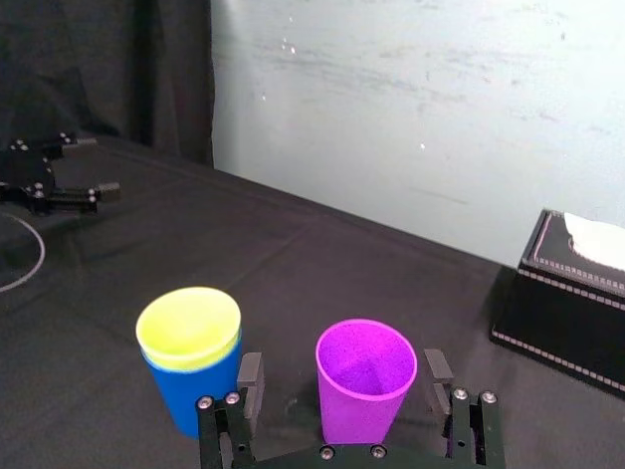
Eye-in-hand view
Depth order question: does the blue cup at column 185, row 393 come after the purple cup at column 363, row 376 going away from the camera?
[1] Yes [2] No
2
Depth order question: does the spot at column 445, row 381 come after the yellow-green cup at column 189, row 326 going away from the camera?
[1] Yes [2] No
2
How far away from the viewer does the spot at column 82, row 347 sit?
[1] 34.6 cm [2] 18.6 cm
1
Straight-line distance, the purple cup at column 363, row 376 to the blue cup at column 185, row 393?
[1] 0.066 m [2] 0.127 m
2
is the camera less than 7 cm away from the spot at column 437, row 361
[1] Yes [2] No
2
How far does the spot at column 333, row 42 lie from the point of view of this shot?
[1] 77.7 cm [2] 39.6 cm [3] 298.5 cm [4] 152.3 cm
1
